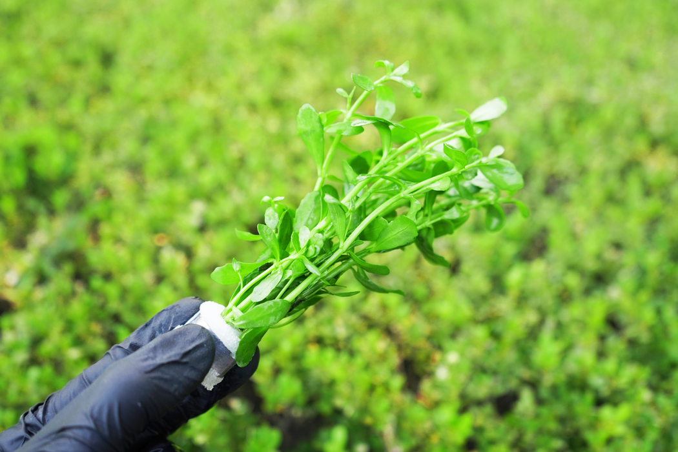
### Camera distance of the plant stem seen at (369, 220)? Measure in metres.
Close to 0.162 m.

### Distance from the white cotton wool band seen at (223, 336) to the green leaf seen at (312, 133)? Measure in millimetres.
I'd say 71 mm.

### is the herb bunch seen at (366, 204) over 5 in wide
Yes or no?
no

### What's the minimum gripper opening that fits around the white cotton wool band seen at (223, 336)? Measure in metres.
About 0.021 m, judging by the image.

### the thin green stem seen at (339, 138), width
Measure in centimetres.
Approximately 0.2 cm.

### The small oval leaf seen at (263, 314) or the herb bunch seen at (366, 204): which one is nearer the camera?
The closer one is the small oval leaf.

